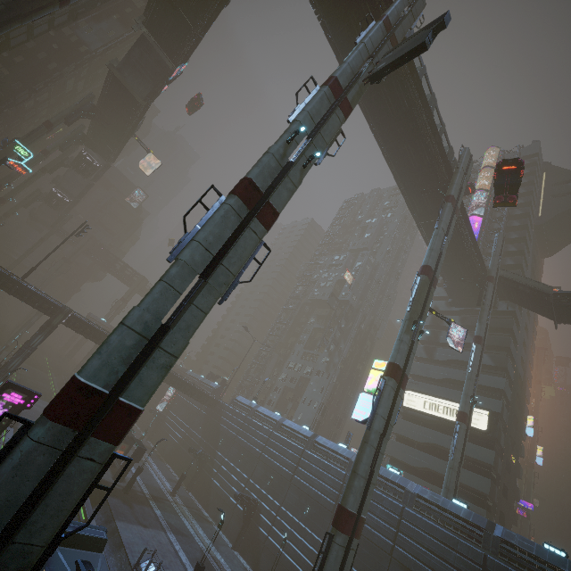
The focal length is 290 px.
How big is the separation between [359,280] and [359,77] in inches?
2015

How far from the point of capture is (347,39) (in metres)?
24.8

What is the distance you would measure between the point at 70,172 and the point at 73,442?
71231 millimetres

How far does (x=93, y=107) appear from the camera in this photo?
43.4 meters

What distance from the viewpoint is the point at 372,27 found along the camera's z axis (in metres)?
18.7

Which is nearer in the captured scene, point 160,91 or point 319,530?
point 319,530

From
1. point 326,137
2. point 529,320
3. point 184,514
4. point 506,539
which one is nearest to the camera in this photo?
point 326,137

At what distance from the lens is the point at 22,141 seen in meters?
38.1

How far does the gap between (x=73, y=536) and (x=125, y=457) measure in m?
6.67

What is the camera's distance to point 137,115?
41594mm

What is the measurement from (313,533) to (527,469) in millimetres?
55965

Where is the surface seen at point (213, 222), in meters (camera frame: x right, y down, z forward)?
(-2.66, -2.33, 10.56)

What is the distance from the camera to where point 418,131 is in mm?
27969

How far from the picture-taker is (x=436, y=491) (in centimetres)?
3312

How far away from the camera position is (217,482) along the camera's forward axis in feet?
125

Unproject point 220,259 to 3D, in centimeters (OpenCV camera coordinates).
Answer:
(-239, -97, 1055)

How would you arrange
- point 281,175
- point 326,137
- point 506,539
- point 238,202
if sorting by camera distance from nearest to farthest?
point 238,202 < point 281,175 < point 326,137 < point 506,539

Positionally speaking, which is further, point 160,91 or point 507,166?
point 160,91

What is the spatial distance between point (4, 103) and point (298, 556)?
65364 millimetres

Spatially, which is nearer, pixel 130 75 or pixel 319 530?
pixel 319 530

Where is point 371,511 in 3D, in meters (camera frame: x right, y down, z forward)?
(7.77, 20.42, 25.78)

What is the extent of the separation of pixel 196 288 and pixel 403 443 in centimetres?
4160

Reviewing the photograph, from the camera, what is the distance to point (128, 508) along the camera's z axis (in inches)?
1044
